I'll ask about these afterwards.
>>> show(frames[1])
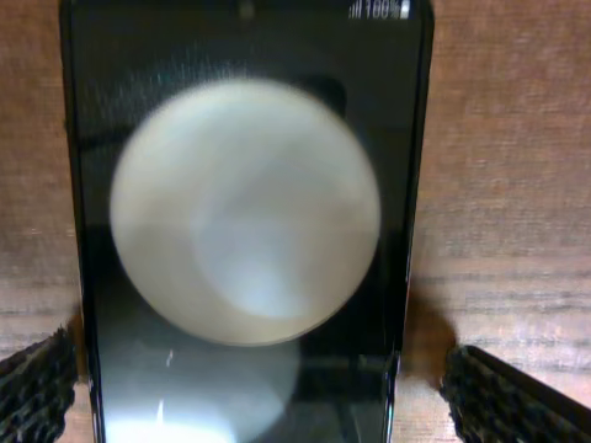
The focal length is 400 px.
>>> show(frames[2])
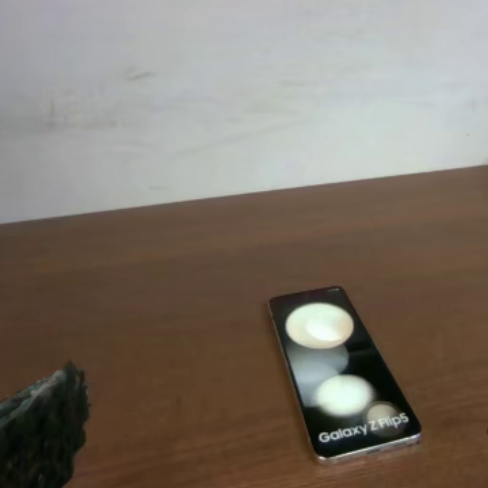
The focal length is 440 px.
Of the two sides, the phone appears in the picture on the right.
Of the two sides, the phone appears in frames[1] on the left.
